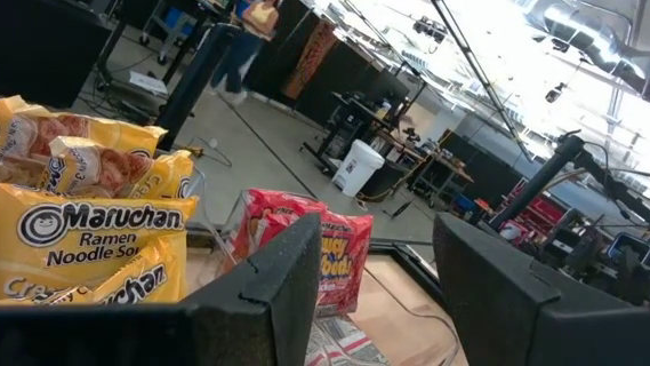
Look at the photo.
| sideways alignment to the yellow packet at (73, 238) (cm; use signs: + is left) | +16.8 |
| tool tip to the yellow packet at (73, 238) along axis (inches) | 3.5 |
